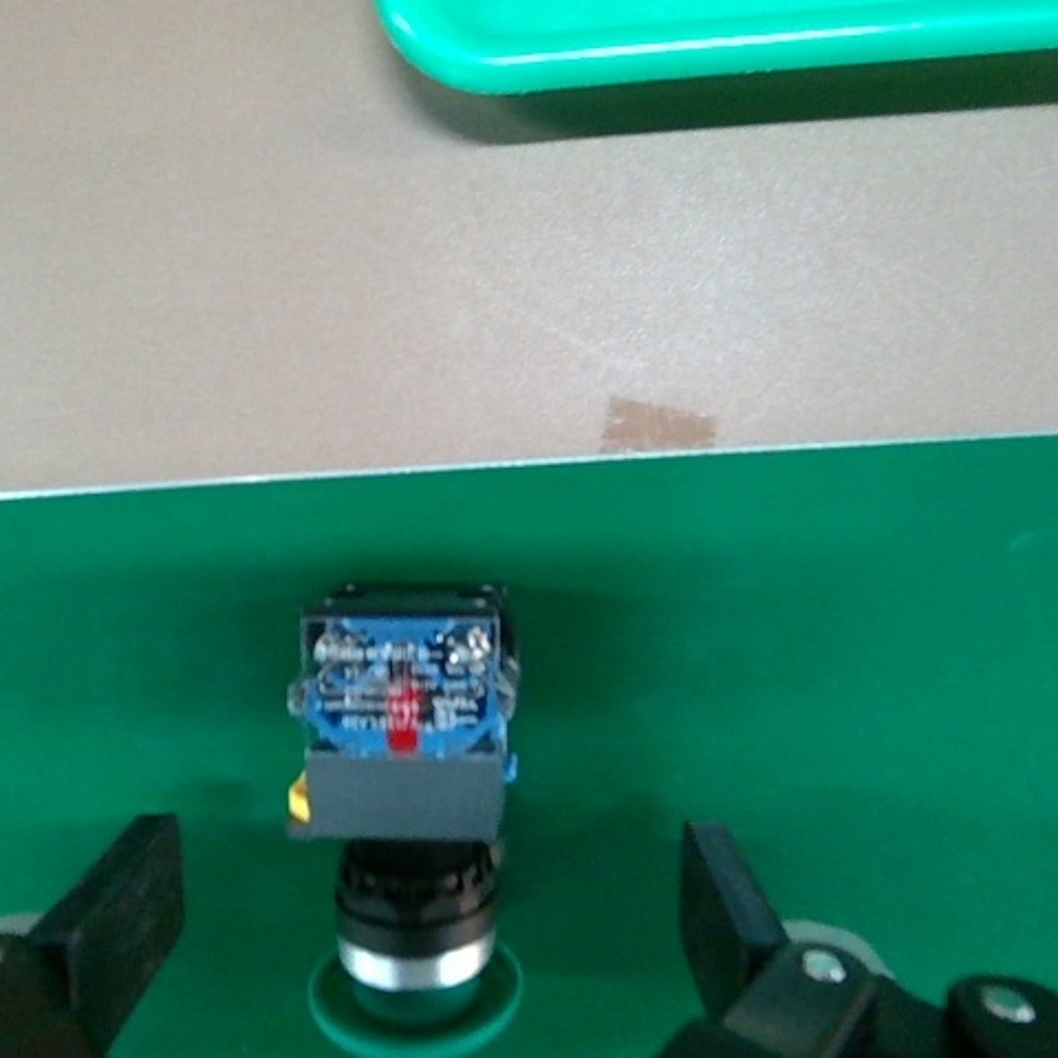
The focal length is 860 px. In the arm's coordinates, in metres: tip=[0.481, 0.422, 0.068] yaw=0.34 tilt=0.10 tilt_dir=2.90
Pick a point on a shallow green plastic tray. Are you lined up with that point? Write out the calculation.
Shallow green plastic tray: pixel (481, 45)
Where the gripper would land: (438, 843)
Offset right in the image ≈ 0.006 m
Offset up in the image ≈ 0.173 m
Image right, in the arm's axes = (cos(yaw), sin(yaw)) = (cos(0.34), sin(0.34)) = (0.943, 0.333)
Image up, in the arm's axes = (-sin(yaw), cos(yaw)) = (-0.333, 0.943)
Move = offset right × image right + offset up × image up = 0.006 × (0.943, 0.333) + 0.173 × (-0.333, 0.943) = (-0.052, 0.165) m
New position = tip + move = (0.481, 0.422) + (-0.052, 0.165) = (0.429, 0.587) m
Distance to move = √((-0.052)² + 0.165²) = 0.173 m
Lined up (within 0.02 m)? 0.173 ≥ 0.02, so no
